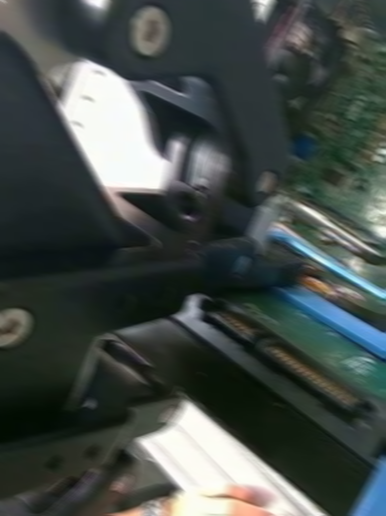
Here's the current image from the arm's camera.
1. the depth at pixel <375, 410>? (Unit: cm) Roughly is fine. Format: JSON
{"result_cm": 10}
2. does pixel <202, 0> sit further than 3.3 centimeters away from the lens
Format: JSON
{"result": true}
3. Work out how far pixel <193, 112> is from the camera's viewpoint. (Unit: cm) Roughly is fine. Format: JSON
{"result_cm": 10}
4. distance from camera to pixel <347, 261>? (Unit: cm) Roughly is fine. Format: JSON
{"result_cm": 47}
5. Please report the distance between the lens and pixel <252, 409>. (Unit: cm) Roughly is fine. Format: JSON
{"result_cm": 11}
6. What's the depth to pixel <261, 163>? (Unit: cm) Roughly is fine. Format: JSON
{"result_cm": 10}
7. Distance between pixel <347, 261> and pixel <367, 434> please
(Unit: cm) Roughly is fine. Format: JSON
{"result_cm": 39}
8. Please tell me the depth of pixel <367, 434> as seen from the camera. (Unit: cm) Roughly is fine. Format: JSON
{"result_cm": 10}
